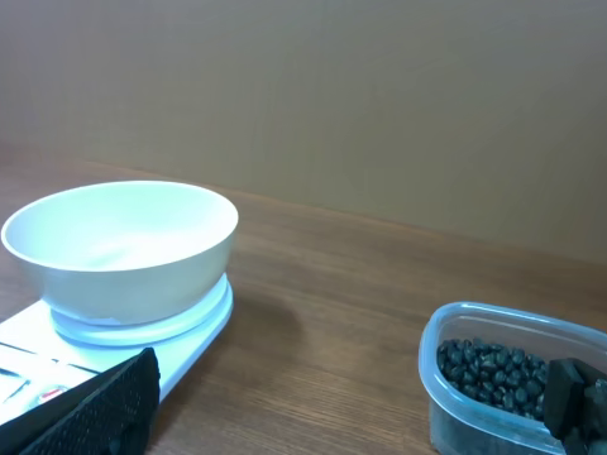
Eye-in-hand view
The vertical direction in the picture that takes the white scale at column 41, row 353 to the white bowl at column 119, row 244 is up.
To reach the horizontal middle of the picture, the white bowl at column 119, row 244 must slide right.
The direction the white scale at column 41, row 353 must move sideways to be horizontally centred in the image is right.
